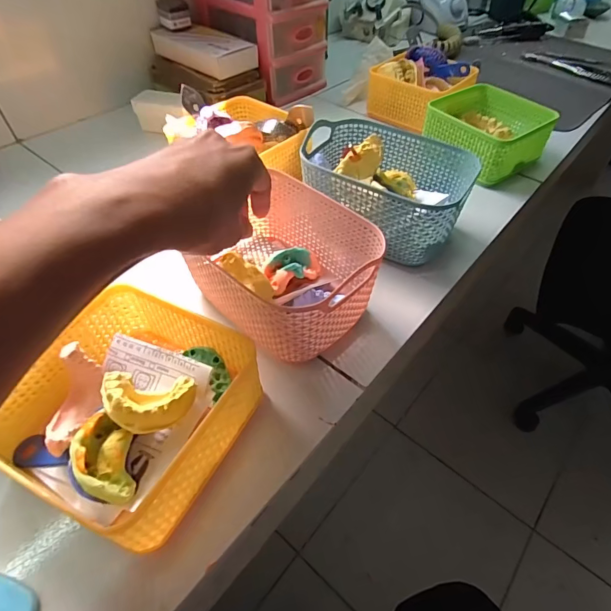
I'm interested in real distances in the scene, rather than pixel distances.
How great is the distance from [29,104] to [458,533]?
129.7 centimetres

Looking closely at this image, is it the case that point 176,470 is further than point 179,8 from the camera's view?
No

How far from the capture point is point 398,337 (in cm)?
34.2

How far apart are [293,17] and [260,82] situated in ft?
0.329

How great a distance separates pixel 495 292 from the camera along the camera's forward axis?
1488 millimetres

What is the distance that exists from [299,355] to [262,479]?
91 mm

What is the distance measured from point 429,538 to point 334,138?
988mm

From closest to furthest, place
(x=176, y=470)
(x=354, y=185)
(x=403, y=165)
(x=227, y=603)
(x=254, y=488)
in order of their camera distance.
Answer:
(x=176, y=470), (x=254, y=488), (x=354, y=185), (x=403, y=165), (x=227, y=603)

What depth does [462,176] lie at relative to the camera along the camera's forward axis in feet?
1.328

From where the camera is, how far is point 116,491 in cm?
24.4

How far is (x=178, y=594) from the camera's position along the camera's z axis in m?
0.230

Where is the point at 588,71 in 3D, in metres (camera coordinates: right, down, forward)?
(0.579, -0.478, 0.772)

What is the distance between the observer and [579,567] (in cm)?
88.5

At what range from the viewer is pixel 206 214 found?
0.216 m

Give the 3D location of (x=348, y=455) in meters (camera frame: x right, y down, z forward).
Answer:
(0.121, 0.407, 1.069)

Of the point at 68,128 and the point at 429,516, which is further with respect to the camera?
the point at 429,516

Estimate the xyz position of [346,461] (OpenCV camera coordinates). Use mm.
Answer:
(115, 419, 1058)

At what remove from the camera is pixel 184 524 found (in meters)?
0.251

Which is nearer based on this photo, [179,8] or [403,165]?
[403,165]

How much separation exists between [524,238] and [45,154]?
1621mm

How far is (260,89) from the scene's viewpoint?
62.2 cm

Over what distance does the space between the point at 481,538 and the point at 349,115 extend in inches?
39.61

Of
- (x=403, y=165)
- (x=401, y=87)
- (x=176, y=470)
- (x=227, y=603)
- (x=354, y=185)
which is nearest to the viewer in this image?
(x=176, y=470)
